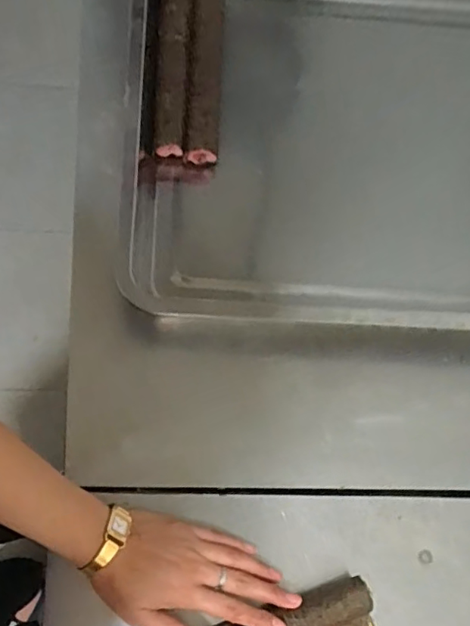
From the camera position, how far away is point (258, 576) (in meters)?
0.423

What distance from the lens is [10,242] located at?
129.7 cm

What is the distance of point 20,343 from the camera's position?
4.174 feet

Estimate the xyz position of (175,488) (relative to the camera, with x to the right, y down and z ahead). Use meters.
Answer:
(-0.051, 0.153, 0.459)

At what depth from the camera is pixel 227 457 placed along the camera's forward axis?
0.477m

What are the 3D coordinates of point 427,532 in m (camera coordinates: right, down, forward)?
(0.161, 0.192, 0.473)

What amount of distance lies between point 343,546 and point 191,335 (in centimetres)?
23.2

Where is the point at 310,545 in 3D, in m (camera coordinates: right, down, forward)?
(0.062, 0.198, 0.451)

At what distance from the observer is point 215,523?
44.2 cm

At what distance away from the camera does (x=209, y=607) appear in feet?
1.290

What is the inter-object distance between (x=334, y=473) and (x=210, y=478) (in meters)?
0.106

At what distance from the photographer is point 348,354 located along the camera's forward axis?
546mm

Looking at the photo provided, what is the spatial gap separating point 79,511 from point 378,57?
0.555 m

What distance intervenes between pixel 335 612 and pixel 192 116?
17.72 inches

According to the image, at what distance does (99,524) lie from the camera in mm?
387

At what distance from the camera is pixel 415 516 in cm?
47.4
